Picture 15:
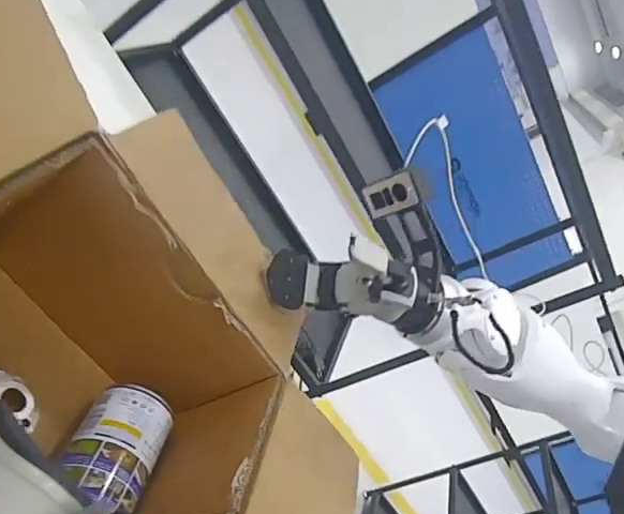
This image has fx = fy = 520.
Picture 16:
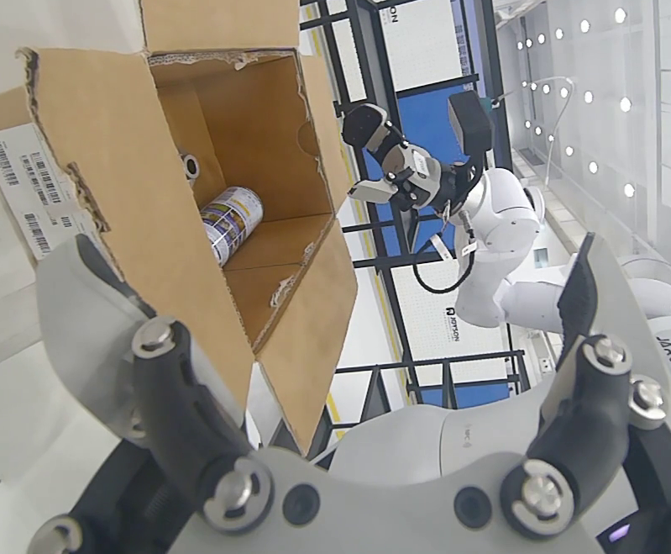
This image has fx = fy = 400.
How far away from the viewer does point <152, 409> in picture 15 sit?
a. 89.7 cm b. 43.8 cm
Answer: b
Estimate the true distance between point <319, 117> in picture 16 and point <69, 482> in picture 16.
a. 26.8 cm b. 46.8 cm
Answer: b
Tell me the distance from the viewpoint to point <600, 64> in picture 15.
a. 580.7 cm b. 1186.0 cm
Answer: a
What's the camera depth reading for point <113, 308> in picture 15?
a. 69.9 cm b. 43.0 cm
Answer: b
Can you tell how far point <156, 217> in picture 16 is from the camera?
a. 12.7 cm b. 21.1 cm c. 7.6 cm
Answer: b
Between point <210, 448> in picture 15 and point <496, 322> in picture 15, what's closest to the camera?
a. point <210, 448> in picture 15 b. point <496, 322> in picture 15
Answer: a
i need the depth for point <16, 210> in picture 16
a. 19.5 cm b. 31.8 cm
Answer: b
